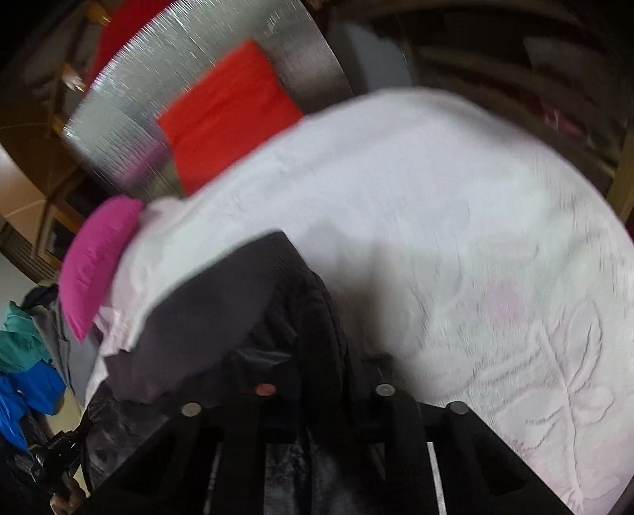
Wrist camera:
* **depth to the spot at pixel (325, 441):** 8.0 centimeters.
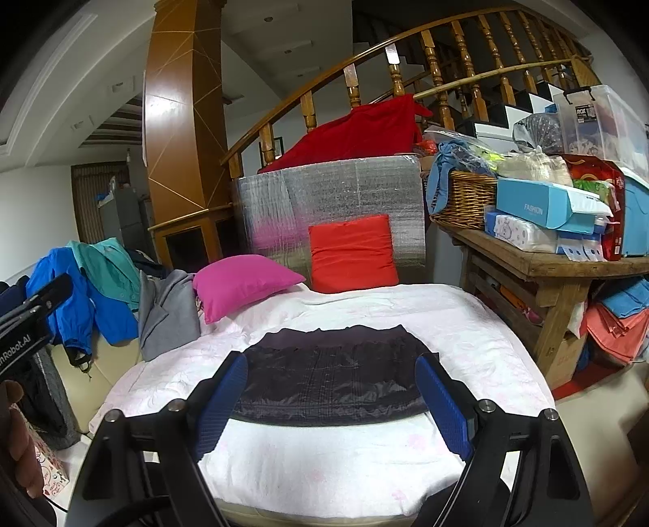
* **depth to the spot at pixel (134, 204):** 355.5 centimeters.
